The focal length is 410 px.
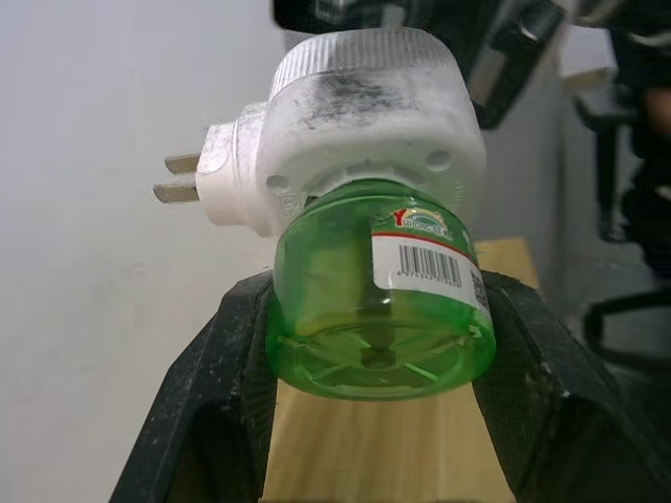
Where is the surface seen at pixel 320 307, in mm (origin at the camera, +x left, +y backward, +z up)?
(2, -64, -9)

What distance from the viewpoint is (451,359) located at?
7.1 centimetres

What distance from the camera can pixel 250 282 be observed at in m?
0.08

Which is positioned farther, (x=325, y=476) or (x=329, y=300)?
(x=325, y=476)

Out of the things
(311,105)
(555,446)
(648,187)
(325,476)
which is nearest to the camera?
(555,446)

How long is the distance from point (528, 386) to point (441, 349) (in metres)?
0.01

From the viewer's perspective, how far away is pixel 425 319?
0.06m

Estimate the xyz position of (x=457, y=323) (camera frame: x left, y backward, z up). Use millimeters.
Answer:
(-19, -63, -11)

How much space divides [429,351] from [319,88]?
0.192 feet

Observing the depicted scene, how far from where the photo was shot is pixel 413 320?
6.1 centimetres

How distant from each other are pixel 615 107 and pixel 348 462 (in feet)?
2.83

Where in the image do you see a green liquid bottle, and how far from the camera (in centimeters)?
[380,299], 6.1 centimeters

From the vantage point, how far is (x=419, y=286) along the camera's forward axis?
6.2cm

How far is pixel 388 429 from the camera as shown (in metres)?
0.32

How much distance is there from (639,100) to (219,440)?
959mm

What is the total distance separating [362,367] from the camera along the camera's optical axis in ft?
0.24

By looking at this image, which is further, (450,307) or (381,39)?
(381,39)

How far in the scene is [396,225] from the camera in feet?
0.22
